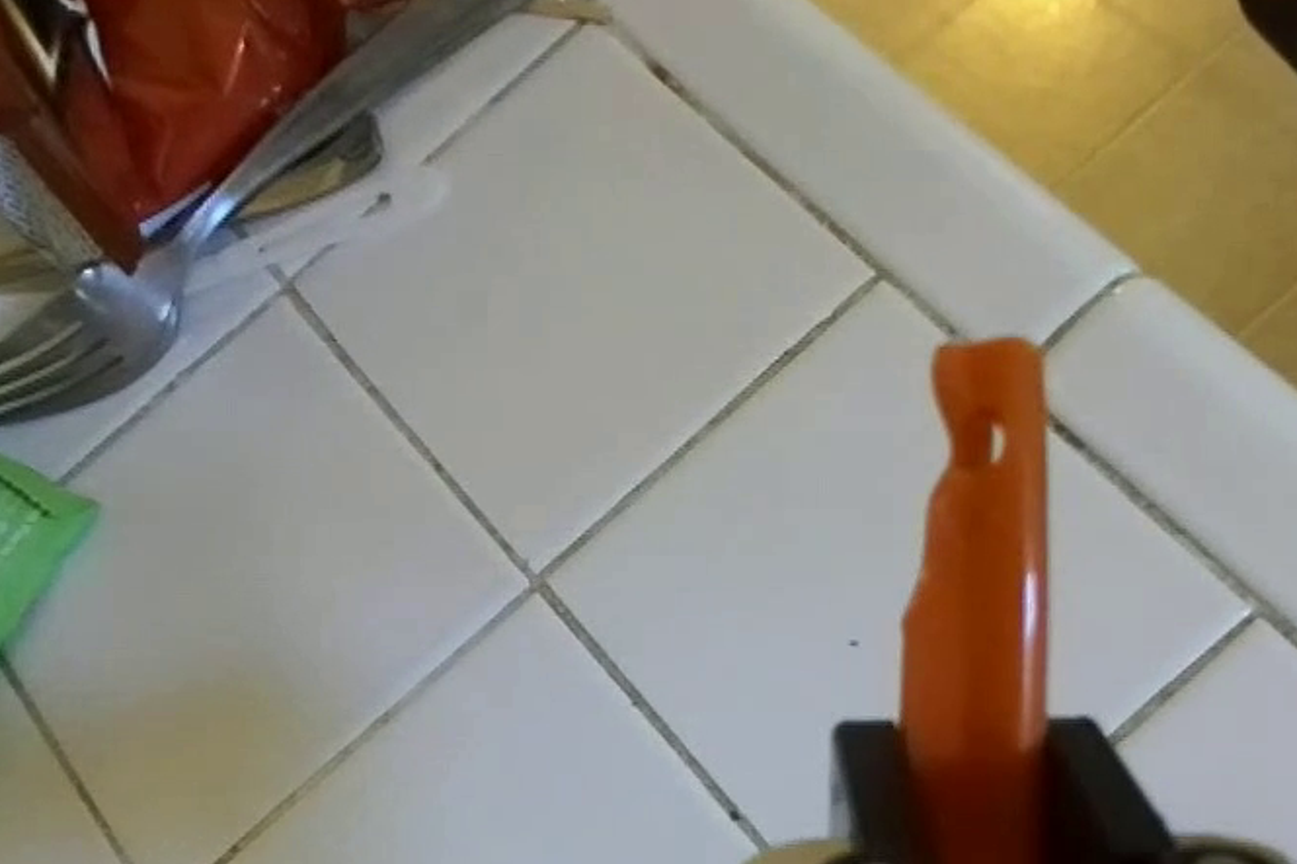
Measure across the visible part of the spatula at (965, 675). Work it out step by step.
Physical size ≈ 1.6 cm
Edge pixels: (902, 675), (1046, 676)
Apparent size = √((1046 - 902)² + (676 - 675)²) = 144 px
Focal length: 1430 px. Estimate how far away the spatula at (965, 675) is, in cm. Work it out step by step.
Depth = focal length × physical size / apparent size = 1430 × 1.6 / 144 = 15.9 cm
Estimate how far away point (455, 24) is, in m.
0.371
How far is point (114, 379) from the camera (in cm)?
37.0
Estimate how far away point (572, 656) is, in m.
0.318
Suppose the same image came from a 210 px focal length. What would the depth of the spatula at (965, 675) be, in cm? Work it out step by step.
Depth = focal length × physical size / apparent size = 210 × 1.6 / 144 = 2.3 cm
